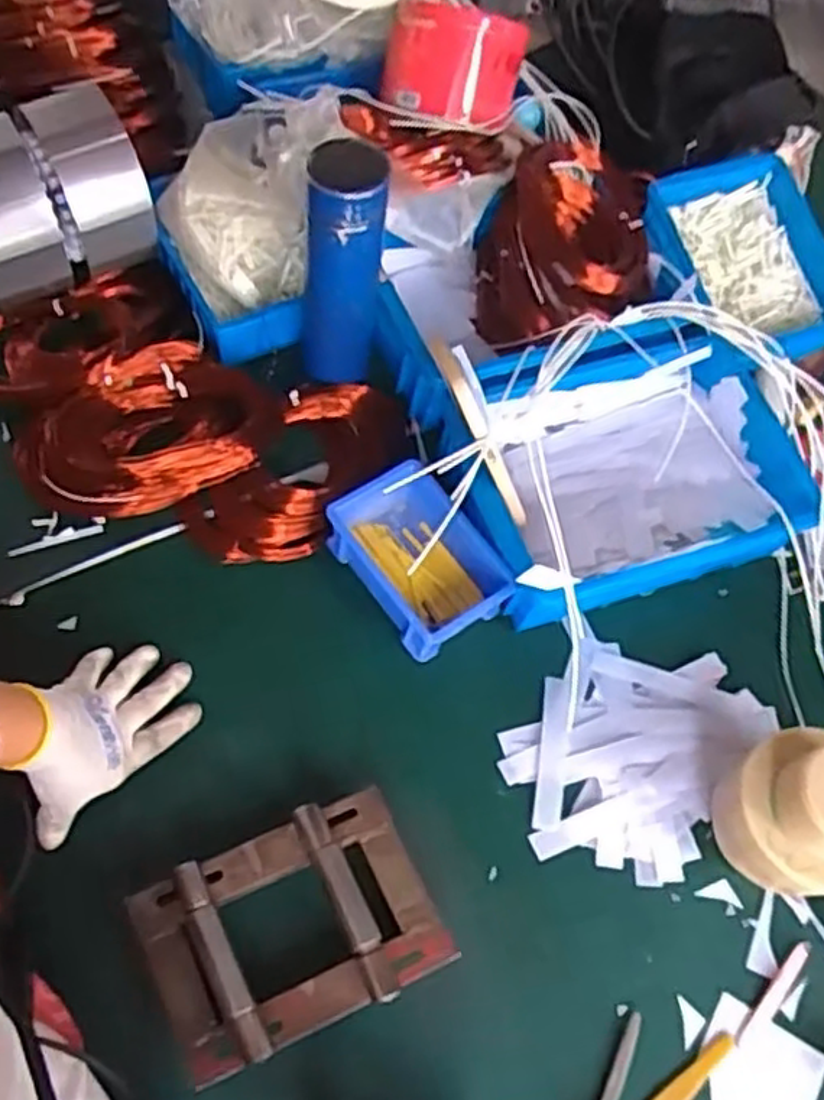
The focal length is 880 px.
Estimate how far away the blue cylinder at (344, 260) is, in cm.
73.1
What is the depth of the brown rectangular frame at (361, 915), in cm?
61.9
